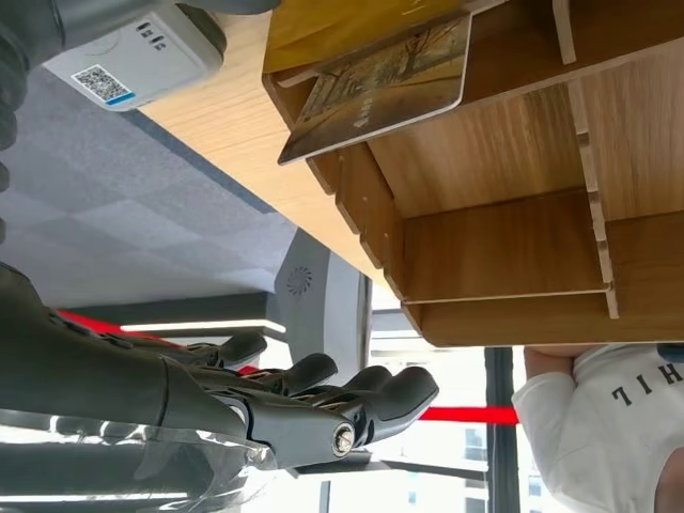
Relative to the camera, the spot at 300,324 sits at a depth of 1.35 m.
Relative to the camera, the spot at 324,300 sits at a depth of 1.33 m.
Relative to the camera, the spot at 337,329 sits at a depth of 1.38 m.
